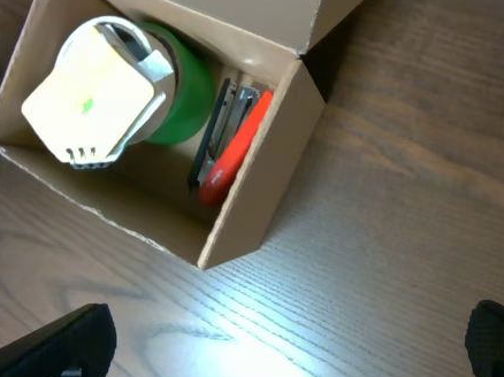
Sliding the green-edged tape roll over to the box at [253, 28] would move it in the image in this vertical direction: up.
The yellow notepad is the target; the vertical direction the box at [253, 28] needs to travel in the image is down.
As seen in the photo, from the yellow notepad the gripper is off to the right.
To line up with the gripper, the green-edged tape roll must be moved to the right in this image.
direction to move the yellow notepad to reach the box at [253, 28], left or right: right
